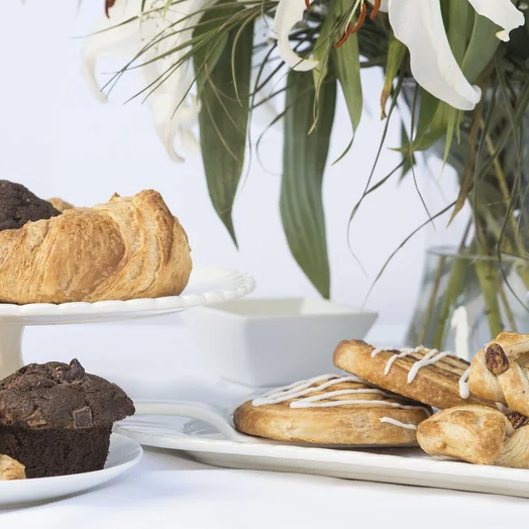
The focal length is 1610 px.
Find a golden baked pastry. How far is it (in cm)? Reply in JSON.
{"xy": [331, 414], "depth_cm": 88.2}
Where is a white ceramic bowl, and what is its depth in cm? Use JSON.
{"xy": [274, 337], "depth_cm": 108.9}
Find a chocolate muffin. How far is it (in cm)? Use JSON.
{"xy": [55, 418], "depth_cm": 82.3}
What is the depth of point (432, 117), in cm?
97.2
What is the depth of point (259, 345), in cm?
109.2
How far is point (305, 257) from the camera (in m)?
1.175
